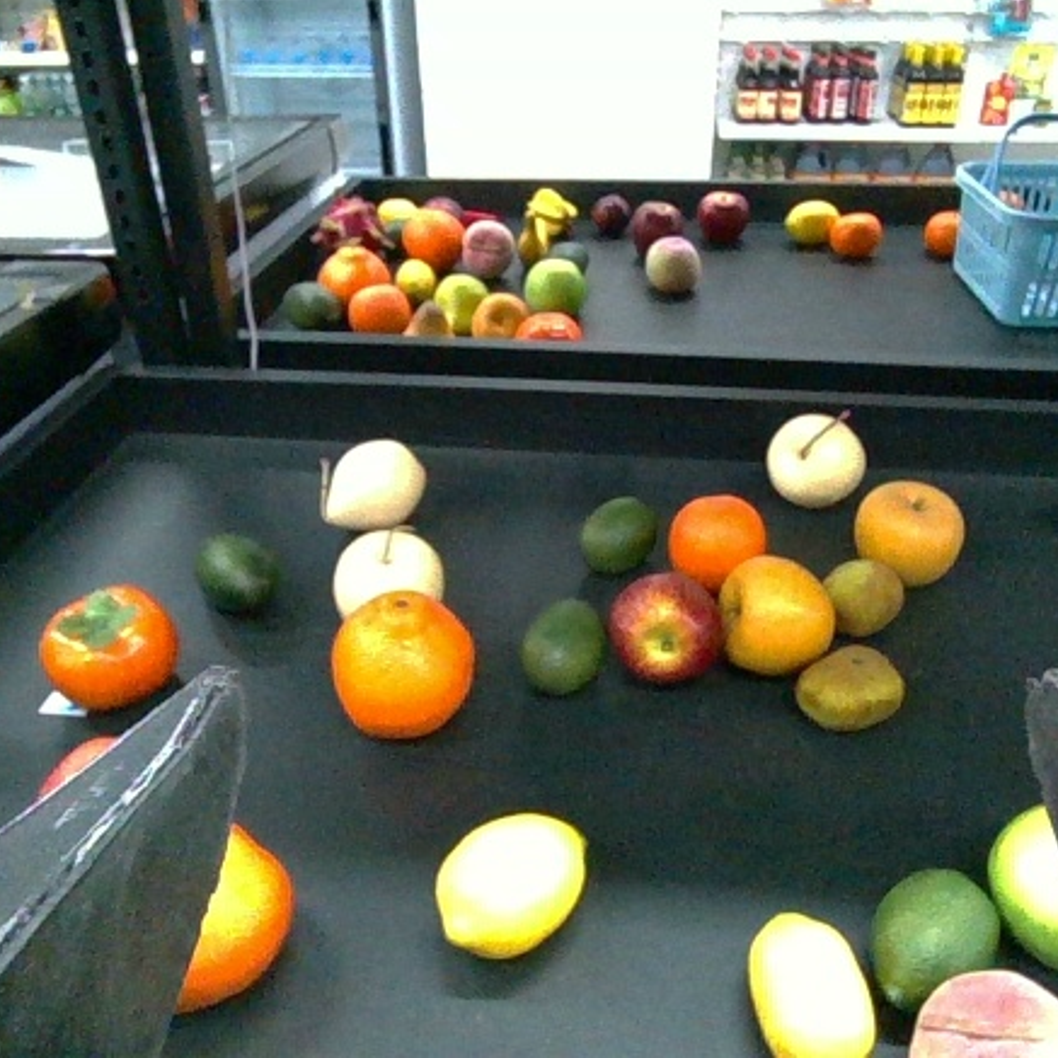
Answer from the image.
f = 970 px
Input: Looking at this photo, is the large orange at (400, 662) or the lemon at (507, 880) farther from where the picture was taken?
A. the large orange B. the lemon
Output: A
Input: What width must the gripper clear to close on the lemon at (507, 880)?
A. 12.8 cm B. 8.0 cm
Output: B
